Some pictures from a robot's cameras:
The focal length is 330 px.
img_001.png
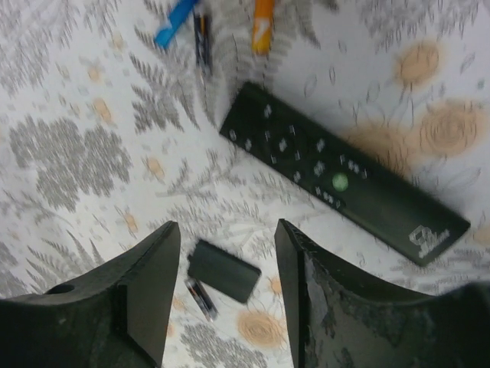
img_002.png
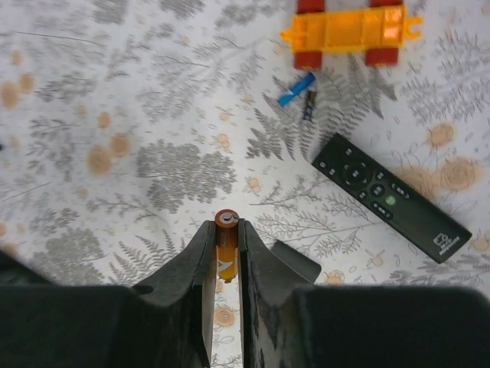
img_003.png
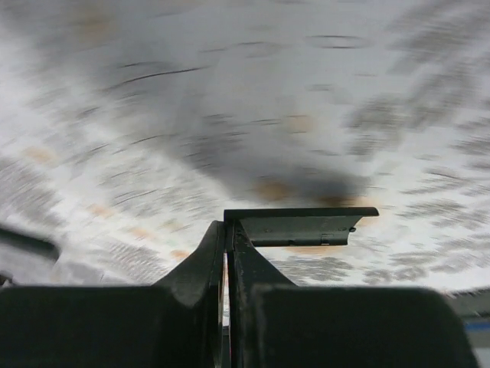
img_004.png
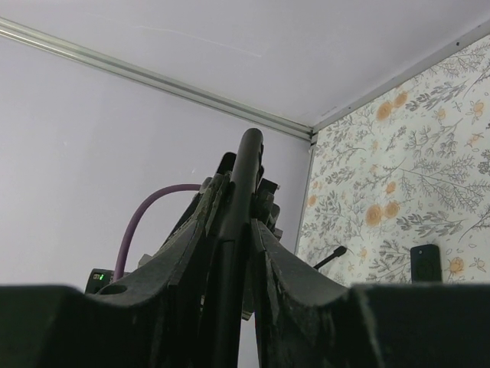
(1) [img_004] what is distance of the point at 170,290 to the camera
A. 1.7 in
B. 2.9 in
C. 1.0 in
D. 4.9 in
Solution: B
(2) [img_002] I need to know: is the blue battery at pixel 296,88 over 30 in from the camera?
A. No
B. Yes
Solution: A
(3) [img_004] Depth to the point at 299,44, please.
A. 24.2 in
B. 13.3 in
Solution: A
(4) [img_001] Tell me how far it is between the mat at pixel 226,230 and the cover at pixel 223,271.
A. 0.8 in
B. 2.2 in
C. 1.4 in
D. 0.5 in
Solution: C
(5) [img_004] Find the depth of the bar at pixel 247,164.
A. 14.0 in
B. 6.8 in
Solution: B
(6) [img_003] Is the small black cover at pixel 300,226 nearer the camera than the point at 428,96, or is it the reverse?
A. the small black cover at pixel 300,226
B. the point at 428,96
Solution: B
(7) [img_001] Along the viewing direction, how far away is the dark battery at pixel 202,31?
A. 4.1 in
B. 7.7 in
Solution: B
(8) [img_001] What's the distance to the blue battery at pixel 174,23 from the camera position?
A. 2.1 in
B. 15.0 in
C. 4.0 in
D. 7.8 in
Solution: D
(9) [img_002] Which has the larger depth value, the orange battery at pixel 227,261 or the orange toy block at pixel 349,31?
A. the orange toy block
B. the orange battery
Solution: A
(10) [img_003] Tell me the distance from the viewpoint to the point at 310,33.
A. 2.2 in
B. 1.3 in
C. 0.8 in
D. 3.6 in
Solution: D
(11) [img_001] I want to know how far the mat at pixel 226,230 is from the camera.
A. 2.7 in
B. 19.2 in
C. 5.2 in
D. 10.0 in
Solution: D
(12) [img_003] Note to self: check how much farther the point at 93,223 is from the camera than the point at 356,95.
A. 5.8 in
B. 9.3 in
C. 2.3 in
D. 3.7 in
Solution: A
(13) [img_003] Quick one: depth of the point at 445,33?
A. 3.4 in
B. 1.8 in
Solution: A
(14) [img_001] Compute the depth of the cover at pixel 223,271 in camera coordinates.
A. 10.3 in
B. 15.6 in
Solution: A
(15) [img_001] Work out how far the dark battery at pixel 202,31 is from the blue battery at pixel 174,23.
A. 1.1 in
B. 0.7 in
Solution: B
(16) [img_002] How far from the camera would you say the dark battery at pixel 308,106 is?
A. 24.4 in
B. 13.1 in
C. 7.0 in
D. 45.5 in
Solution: B
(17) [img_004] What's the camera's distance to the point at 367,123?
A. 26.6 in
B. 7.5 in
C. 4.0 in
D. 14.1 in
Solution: A
